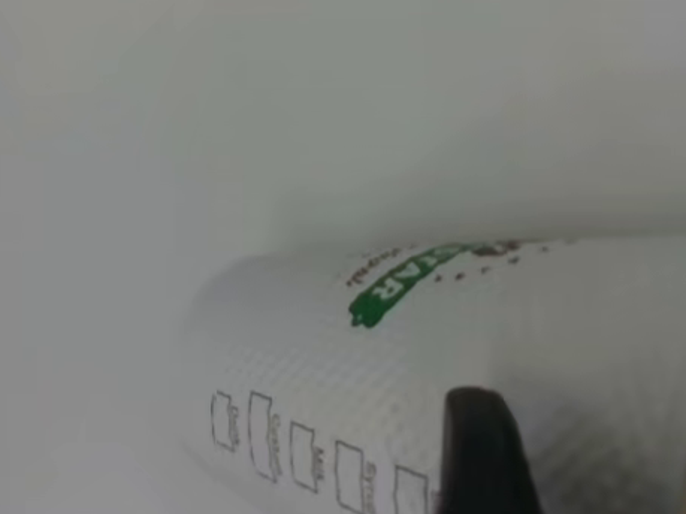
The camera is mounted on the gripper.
the spot at pixel (60, 380) / the spot at pixel (479, 304) distance (cm):
20.3
the spot at pixel (452, 123) z distance from camera (cm):
23.6
the spot at pixel (235, 232) camera depth (cm):
27.6
farther one between the spot at pixel (644, 168) and the spot at pixel (375, 60):
spot at pixel (375, 60)
range to the spot at pixel (479, 304) (cm):
16.4
the spot at pixel (60, 380)-the spot at pixel (544, 27) closer to camera:
spot at pixel (544, 27)
distance from the spot at pixel (544, 27) to the spot at pixel (644, 168) (cm):
4.2
